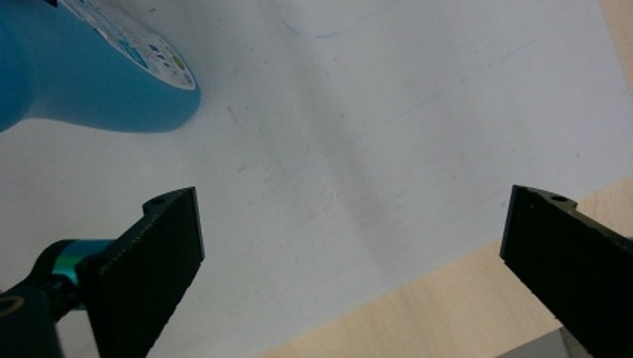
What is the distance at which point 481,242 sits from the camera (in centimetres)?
25.9

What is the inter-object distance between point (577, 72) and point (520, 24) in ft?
0.184

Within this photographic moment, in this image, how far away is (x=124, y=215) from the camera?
25.1 cm

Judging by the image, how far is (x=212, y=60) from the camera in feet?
0.759

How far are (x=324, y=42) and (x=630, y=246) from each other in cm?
20.7

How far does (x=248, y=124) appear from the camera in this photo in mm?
239

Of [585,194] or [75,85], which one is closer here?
[75,85]

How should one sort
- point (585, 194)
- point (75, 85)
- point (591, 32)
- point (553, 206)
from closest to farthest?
point (553, 206)
point (75, 85)
point (591, 32)
point (585, 194)

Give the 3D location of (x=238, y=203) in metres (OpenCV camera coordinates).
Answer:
(-0.060, 0.019, 0.250)

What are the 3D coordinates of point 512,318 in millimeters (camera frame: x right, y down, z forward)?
(178, 127, 292)

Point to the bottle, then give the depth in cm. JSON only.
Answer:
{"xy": [82, 73], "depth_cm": 11.9}

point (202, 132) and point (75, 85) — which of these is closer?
point (75, 85)

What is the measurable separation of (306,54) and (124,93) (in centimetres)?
12.7

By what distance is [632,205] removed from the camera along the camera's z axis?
256 mm

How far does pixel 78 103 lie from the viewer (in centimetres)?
12.3

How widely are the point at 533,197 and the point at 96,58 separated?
6.26 inches

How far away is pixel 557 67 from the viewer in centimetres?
23.5

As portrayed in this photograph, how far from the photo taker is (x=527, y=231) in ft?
0.297
